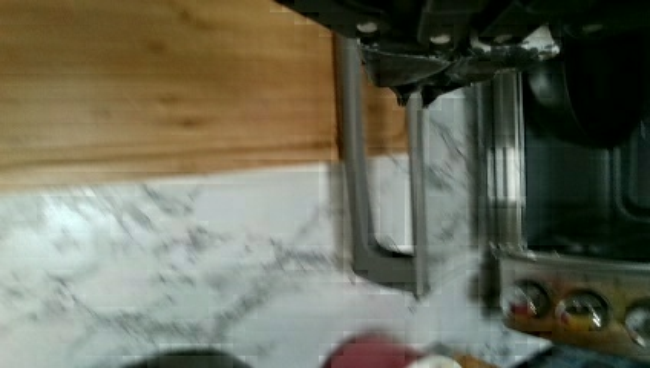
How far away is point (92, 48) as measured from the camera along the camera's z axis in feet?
0.925

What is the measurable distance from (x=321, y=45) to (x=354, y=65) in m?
0.031

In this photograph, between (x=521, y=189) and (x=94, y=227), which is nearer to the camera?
(x=94, y=227)

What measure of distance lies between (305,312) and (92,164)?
19.9cm

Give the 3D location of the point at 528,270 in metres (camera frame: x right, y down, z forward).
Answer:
(0.189, 0.088, 0.457)

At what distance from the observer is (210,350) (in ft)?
1.129

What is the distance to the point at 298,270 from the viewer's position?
1.262 ft

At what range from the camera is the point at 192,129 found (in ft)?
1.037

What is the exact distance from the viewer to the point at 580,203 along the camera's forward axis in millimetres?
561

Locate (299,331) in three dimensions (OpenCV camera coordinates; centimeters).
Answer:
(-2.6, 12.5, 38.6)

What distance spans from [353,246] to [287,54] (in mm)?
157

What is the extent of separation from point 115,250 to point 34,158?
2.94 inches

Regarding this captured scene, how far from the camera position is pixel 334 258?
1.328ft

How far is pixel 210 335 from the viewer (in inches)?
13.55

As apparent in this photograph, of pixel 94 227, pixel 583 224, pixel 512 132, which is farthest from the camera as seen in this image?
pixel 583 224

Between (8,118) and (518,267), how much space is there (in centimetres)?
43.1

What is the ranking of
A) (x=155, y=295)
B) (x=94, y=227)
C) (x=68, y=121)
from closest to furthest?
(x=68, y=121) → (x=94, y=227) → (x=155, y=295)

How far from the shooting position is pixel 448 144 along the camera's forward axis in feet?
1.583

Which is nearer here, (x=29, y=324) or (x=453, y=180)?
(x=29, y=324)

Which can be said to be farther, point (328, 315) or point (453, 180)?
point (453, 180)

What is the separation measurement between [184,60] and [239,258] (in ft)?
0.482

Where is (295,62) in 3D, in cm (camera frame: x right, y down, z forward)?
(-2.8, -8.8, 35.8)

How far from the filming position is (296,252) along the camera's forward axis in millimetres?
383
